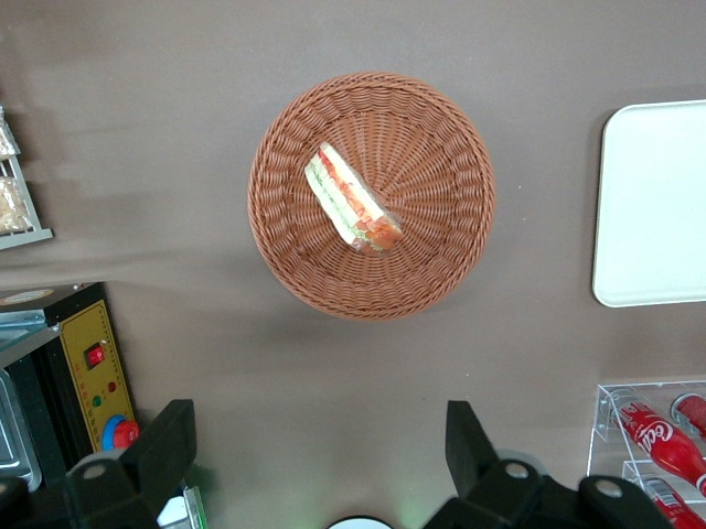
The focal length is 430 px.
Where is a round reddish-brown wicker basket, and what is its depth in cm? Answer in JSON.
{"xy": [410, 142], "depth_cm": 53.2}
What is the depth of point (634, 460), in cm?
58.8
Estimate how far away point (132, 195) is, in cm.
56.0
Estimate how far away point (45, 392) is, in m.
0.48
